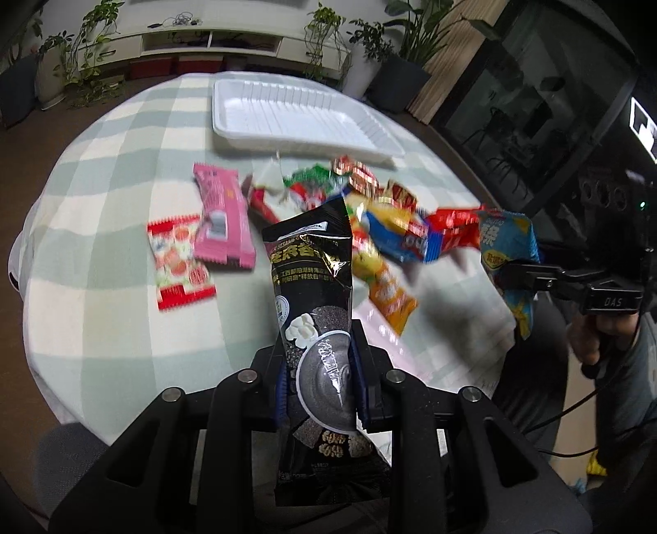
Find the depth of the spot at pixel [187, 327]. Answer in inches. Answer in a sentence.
The photo places the spot at pixel [187, 327] at a depth of 6.1 in.
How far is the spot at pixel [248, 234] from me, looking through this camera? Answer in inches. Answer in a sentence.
From the lens, the spot at pixel [248, 234] is about 7.7 in away.
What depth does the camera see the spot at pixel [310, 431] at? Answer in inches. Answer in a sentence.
In this image, the depth of the spot at pixel [310, 431] is roughly 3.1 in.
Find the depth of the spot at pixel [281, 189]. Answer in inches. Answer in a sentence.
Along the camera's viewing axis, the spot at pixel [281, 189] is 9.2 in out.
